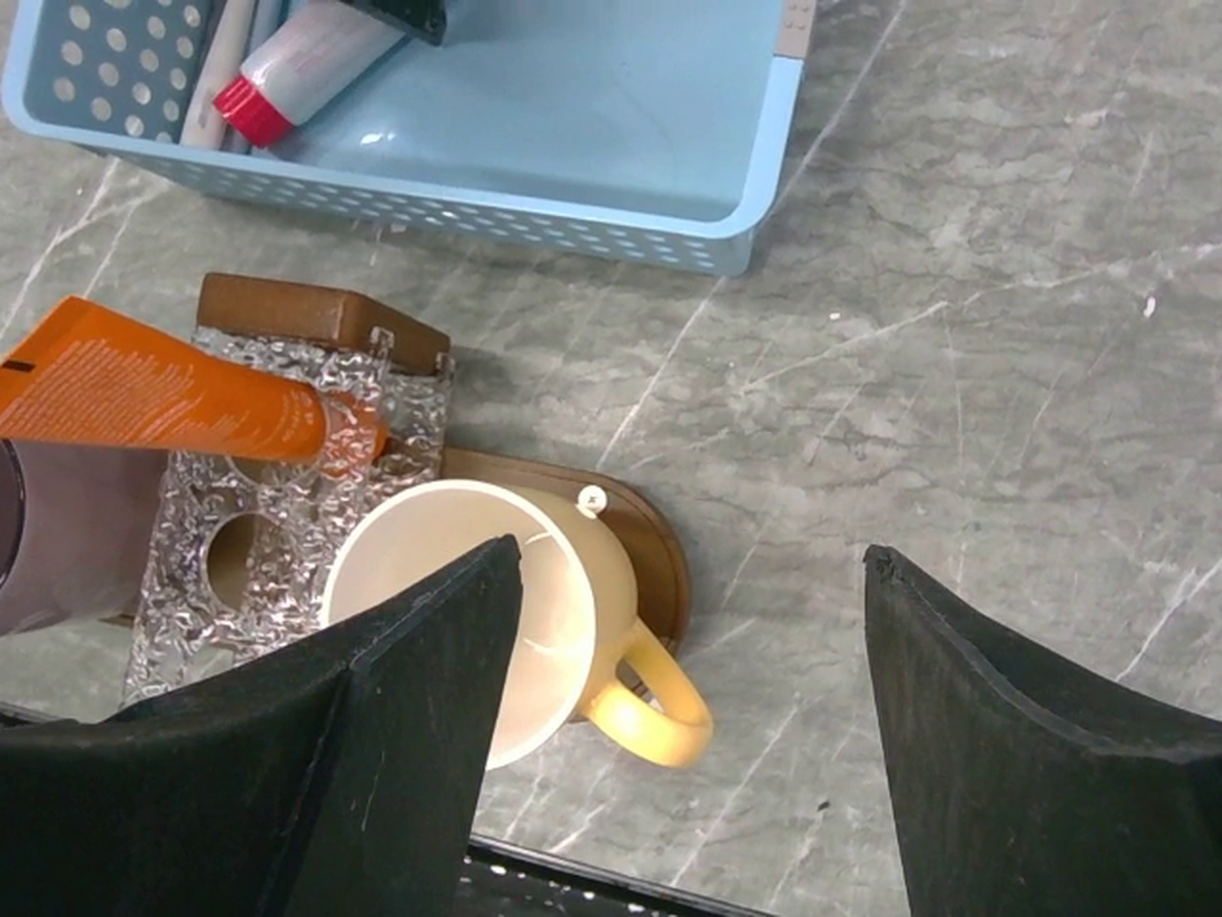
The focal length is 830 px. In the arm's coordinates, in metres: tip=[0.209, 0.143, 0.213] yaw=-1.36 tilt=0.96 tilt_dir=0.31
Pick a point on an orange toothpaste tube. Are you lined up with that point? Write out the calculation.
Orange toothpaste tube: pixel (104, 383)
Spot straight below the gripper: (772, 537)
Offset right in the picture ≈ -0.159 m
Offset up in the picture ≈ 0.041 m
Picture right, in the arm's axes = (cos(yaw), sin(yaw)) = (cos(-1.36), sin(-1.36)) = (0.209, -0.978)
Picture up, in the arm's axes = (-sin(yaw), cos(yaw)) = (0.978, 0.209)
Move = offset right × picture right + offset up × picture up = -0.159 × (0.209, -0.978) + 0.041 × (0.978, 0.209) = (0.007, 0.164) m
Goal = tip + move = (0.209, 0.143) + (0.007, 0.164) = (0.216, 0.307) m
Distance to move = √(0.007² + 0.164²) = 0.164 m
Lined up (within 0.02 m)? 0.164 ≥ 0.02, so no
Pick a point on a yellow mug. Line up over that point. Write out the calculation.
Yellow mug: pixel (610, 640)
Spot straight below the gripper: (772, 537)
Offset right in the picture ≈ -0.037 m
Offset up in the picture ≈ -0.027 m
Picture right, in the arm's axes = (cos(yaw), sin(yaw)) = (cos(-1.36), sin(-1.36)) = (0.209, -0.978)
Picture up, in the arm's axes = (-sin(yaw), cos(yaw)) = (0.978, 0.209)
Move = offset right × picture right + offset up × picture up = -0.037 × (0.209, -0.978) + (-0.027) × (0.978, 0.209) = (-0.034, 0.031) m
Goal = tip + move = (0.209, 0.143) + (-0.034, 0.031) = (0.175, 0.174) m
Distance to move = √((-0.034)² + 0.031²) = 0.046 m
Lined up already (within 0.02 m)? 0.046 ≥ 0.02, so no
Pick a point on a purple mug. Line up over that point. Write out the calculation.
Purple mug: pixel (25, 516)
Spot straight below the gripper: (772, 537)
Offset right in the picture ≈ -0.232 m
Offset up in the picture ≈ 0.008 m
Picture right, in the arm's axes = (cos(yaw), sin(yaw)) = (cos(-1.36), sin(-1.36)) = (0.209, -0.978)
Picture up, in the arm's axes = (-sin(yaw), cos(yaw)) = (0.978, 0.209)
Move = offset right × picture right + offset up × picture up = -0.232 × (0.209, -0.978) + 0.008 × (0.978, 0.209) = (-0.041, 0.229) m
Goal = tip + move = (0.209, 0.143) + (-0.041, 0.229) = (0.168, 0.372) m
Distance to move = √((-0.041)² + 0.229²) = 0.233 m
Lined up already (within 0.02 m)? 0.233 ≥ 0.02, so no
